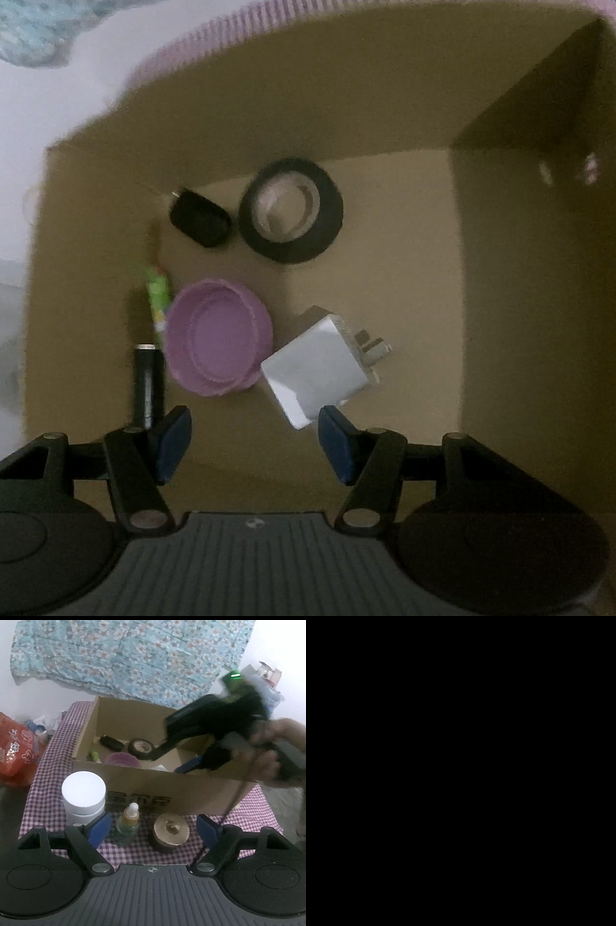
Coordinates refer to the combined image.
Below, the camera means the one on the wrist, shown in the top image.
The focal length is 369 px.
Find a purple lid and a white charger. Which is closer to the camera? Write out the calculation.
Purple lid: at (218, 346), depth ≈ 23.5 cm
White charger: at (317, 370), depth ≈ 18.3 cm
Depths: 18.3 < 23.5
Answer: white charger
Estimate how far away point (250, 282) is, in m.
0.24
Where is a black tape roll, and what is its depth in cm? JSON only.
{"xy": [290, 211], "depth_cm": 21.8}
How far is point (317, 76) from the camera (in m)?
0.14
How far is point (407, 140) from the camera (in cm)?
17.6
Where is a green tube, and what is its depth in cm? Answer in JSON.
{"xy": [159, 297], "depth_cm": 25.5}
